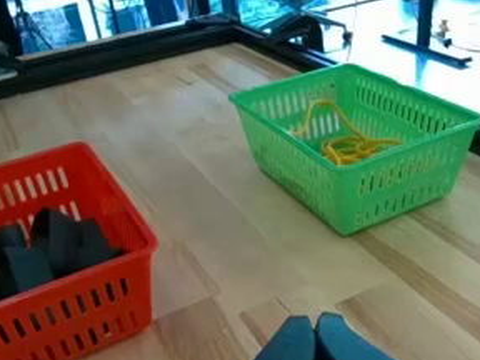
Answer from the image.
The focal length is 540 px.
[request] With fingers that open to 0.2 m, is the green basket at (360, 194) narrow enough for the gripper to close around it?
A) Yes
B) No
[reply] A
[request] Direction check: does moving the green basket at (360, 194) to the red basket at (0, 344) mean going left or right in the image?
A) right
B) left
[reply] B
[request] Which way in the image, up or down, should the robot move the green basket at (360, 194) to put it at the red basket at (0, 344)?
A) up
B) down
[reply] B
